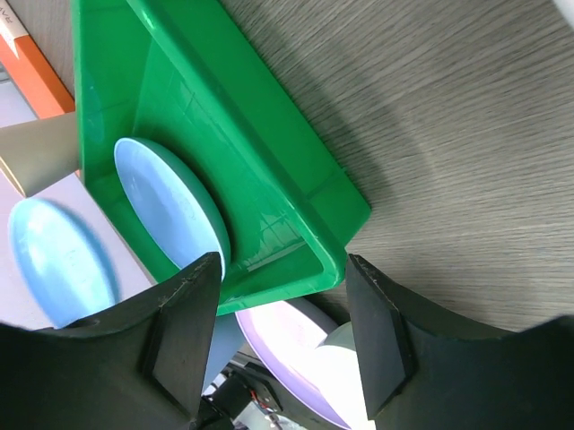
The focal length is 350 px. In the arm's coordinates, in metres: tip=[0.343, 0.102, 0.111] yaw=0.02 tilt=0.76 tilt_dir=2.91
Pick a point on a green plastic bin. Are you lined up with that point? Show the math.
Green plastic bin: pixel (170, 75)
Where the gripper would land if it went straight down: (395, 167)
Error right in the image ≈ -0.215 m
Error up in the image ≈ 0.005 m
Image right, in the arm's axes = (cos(yaw), sin(yaw)) = (cos(0.02), sin(0.02)) = (1.000, 0.020)
Image up, in the arm's axes = (-sin(yaw), cos(yaw)) = (-0.020, 1.000)
Move = error right × image right + error up × image up = -0.215 × (1.000, 0.020) + 0.005 × (-0.020, 1.000) = (-0.215, 0.001) m
Goal = tip + move = (0.343, 0.102) + (-0.215, 0.001) = (0.128, 0.103) m
Distance to move = √((-0.215)² + 0.001²) = 0.215 m
Lined up (within 0.02 m)? 0.215 ≥ 0.02, so no
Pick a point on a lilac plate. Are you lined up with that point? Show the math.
Lilac plate: pixel (283, 331)
Where the gripper would land if it went straight down: (395, 167)
Error right in the image ≈ -0.088 m
Error up in the image ≈ -0.272 m
Image right, in the arm's axes = (cos(yaw), sin(yaw)) = (cos(0.02), sin(0.02)) = (1.000, 0.020)
Image up, in the arm's axes = (-sin(yaw), cos(yaw)) = (-0.020, 1.000)
Move = error right × image right + error up × image up = -0.088 × (1.000, 0.020) + (-0.272) × (-0.020, 1.000) = (-0.083, -0.274) m
Goal = tip + move = (0.343, 0.102) + (-0.083, -0.274) = (0.260, -0.172) m
Distance to move = √((-0.083)² + (-0.274)²) = 0.286 m
Lined up (within 0.02 m)? 0.286 ≥ 0.02, so no
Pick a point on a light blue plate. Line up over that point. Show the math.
Light blue plate: pixel (65, 264)
Where the gripper would land if it went straight down: (395, 167)
Error right in the image ≈ -0.318 m
Error up in the image ≈ -0.212 m
Image right, in the arm's axes = (cos(yaw), sin(yaw)) = (cos(0.02), sin(0.02)) = (1.000, 0.020)
Image up, in the arm's axes = (-sin(yaw), cos(yaw)) = (-0.020, 1.000)
Move = error right × image right + error up × image up = -0.318 × (1.000, 0.020) + (-0.212) × (-0.020, 1.000) = (-0.314, -0.218) m
Goal = tip + move = (0.343, 0.102) + (-0.314, -0.218) = (0.029, -0.116) m
Distance to move = √((-0.314)² + (-0.218)²) = 0.382 m
Already lined up (within 0.02 m)? 0.382 ≥ 0.02, so no
